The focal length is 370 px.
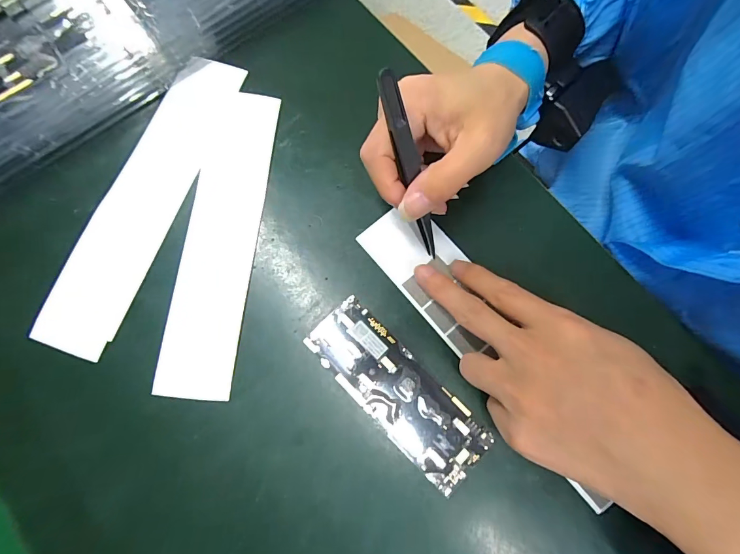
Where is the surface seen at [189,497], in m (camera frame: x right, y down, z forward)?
(-0.114, 0.140, 0.233)

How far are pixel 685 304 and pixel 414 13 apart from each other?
1.252m

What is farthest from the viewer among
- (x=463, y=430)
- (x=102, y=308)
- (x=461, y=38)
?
(x=461, y=38)

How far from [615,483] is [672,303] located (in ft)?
0.451

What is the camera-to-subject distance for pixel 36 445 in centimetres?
21.5

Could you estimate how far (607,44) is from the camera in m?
0.259

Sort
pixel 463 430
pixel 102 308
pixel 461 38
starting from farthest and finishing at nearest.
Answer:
pixel 461 38, pixel 102 308, pixel 463 430

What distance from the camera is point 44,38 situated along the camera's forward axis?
25.6 centimetres

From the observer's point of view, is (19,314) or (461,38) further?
(461,38)

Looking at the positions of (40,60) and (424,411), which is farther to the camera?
(40,60)

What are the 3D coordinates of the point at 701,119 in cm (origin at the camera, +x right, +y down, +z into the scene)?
(17.1, -8.1, 18.9)

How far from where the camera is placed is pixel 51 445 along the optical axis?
0.216 m

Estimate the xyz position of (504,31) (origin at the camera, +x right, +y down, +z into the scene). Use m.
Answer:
(0.088, -0.161, 0.241)

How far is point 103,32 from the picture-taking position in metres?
0.255

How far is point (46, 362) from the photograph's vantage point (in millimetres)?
230

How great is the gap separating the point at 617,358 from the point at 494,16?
1321mm

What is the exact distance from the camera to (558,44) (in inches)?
9.36

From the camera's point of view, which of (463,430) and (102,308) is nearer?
(463,430)

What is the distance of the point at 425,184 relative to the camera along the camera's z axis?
20.2cm

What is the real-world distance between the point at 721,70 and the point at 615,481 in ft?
0.655

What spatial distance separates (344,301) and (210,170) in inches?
5.50

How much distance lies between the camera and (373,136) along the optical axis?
20.0 cm
